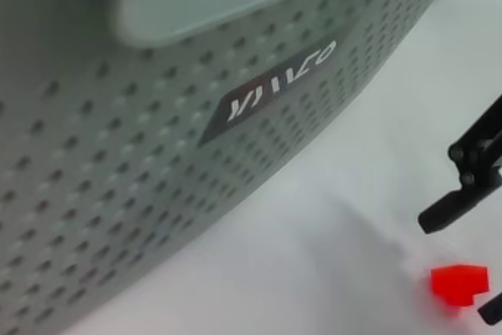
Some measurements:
I'm about to grab the small red block. How wide is it? Measure in m. Digits only.
0.015
Which of the storage bin and the small red block is the camera farther from?
small red block
Please, the length of the small red block? Measure in m. Digits only.
0.021
